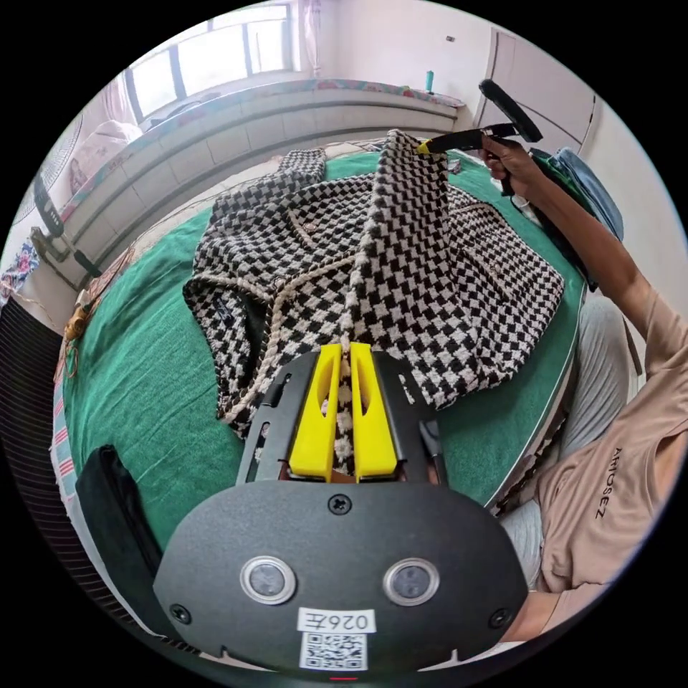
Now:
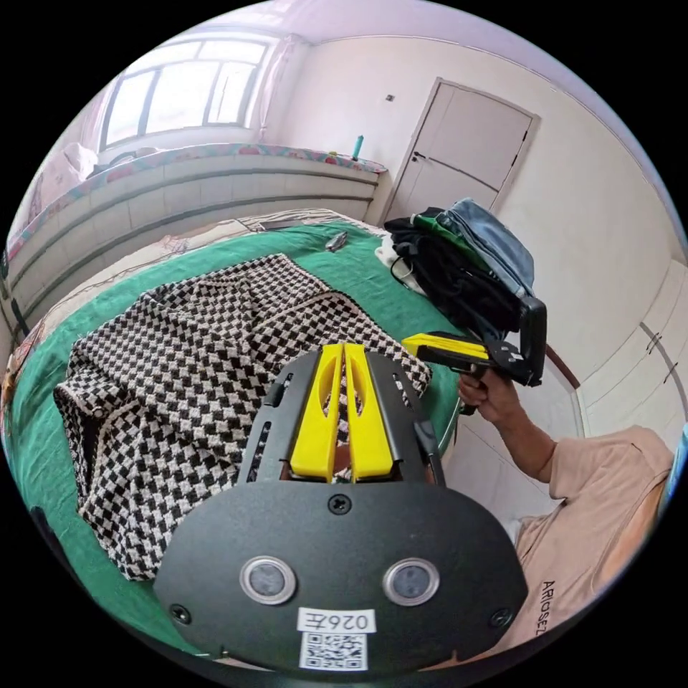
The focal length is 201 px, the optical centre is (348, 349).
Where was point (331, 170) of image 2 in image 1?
[410, 102]
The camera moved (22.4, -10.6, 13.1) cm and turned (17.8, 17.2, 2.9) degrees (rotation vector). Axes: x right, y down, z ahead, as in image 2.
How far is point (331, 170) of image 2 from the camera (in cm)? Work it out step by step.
In image 1: (410, 102)
Lens distortion: too large to triangulate
Depth ≈ 134.4 cm
